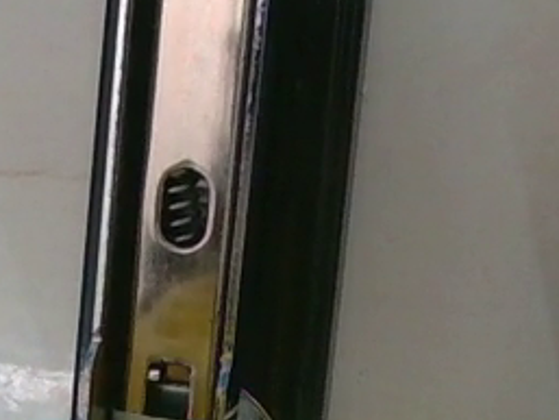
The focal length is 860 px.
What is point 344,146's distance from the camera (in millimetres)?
113

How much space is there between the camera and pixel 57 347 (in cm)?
12.9

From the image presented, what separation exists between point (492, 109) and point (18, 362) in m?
0.080

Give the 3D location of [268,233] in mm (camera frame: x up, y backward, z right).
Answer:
(-3, -110, -2)

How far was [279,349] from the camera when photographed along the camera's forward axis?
4.53 inches

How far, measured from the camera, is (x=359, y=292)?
0.122 m

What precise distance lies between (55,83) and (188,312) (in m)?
0.048

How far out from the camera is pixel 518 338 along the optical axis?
0.395ft

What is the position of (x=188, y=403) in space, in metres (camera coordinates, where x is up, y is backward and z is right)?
(-0.021, -0.093, -0.010)

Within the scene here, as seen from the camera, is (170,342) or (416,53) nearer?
(170,342)

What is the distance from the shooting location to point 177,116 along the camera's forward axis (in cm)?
9.1

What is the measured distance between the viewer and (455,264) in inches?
4.70

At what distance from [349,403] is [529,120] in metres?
0.047

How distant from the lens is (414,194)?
0.119 metres

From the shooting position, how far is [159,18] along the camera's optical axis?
0.295ft

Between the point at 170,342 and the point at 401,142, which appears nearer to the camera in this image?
the point at 170,342

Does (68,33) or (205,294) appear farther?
(68,33)

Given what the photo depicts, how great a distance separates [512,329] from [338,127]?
37mm

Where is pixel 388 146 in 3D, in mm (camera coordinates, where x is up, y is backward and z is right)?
(9, -118, 15)

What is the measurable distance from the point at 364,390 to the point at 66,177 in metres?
0.053
